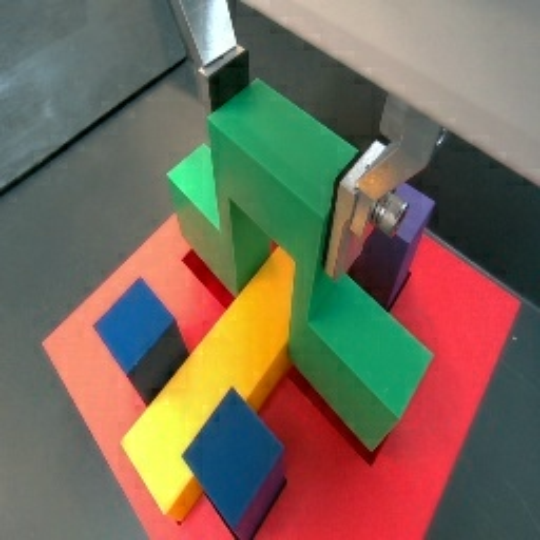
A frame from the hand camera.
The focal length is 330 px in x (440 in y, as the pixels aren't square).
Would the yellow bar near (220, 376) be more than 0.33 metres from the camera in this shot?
no
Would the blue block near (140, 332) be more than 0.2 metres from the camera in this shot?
no
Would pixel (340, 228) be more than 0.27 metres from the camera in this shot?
no
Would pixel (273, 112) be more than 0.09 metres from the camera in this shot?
yes
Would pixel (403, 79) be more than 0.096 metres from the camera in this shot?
no
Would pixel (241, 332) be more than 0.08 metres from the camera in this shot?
yes
